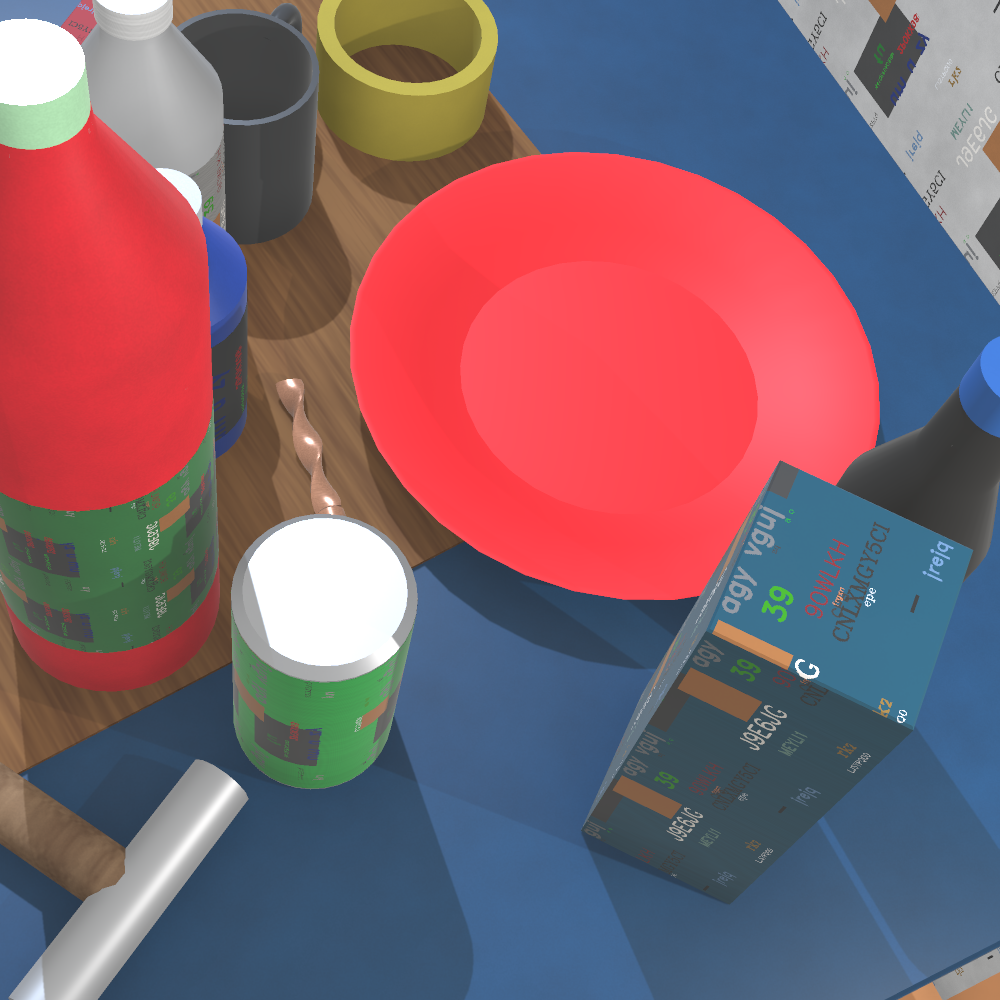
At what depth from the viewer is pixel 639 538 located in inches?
27.22

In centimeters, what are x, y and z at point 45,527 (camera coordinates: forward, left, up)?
(50.6, 15.2, -0.9)

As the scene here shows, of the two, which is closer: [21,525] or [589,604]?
[21,525]

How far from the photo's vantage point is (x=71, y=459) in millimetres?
467

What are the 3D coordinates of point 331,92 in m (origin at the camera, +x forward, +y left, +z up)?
(0.776, 0.086, 0.209)

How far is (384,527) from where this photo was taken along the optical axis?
2.248ft

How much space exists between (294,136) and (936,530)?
1.151 feet

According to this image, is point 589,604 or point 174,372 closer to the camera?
point 174,372

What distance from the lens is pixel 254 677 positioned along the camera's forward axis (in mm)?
541

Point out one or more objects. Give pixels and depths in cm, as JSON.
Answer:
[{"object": "box", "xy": [780, 684], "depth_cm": 46.4}, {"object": "can", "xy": [319, 647], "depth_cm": 52.2}]

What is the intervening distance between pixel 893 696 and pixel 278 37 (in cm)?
44.7

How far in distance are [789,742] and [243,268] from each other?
291mm

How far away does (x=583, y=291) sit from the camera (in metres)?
0.764

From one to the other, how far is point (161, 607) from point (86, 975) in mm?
137

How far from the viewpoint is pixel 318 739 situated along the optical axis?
0.569 meters

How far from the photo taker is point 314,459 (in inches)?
26.93

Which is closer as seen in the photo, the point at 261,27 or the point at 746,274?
the point at 261,27

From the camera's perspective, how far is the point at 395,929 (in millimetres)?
599
